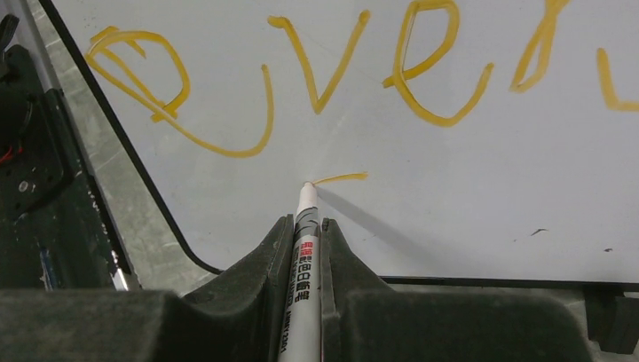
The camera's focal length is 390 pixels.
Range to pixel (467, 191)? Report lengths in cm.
16.3
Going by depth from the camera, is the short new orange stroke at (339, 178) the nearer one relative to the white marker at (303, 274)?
Nope
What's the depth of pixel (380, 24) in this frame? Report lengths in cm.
13.1
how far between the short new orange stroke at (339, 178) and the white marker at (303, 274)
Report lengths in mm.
73
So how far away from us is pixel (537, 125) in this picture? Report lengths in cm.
13.7
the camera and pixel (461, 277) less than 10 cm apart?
Nope
